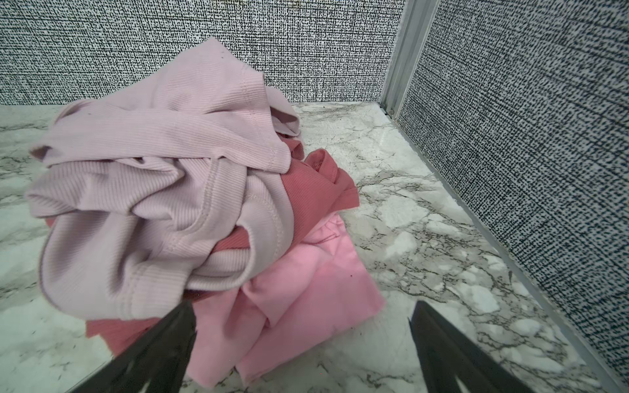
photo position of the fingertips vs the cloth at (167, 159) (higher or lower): lower
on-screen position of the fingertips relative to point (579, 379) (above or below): above
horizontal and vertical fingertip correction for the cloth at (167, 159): 8.4cm to the left and 4.1cm up
